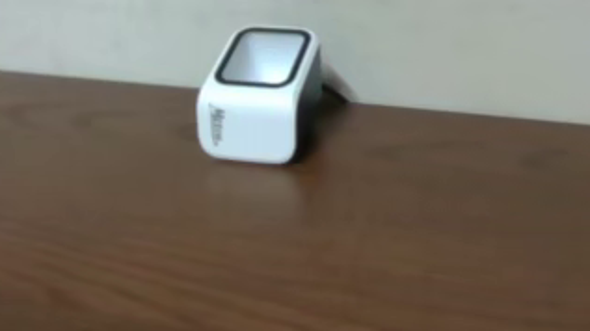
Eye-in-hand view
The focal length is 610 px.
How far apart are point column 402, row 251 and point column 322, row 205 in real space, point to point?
Approximately 8 cm.

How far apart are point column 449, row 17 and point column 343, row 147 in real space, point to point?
Approximately 16 cm.

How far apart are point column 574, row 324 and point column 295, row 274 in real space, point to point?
Approximately 17 cm.

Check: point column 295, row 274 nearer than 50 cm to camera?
yes

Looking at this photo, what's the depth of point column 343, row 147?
Roughly 54 cm from the viewpoint.

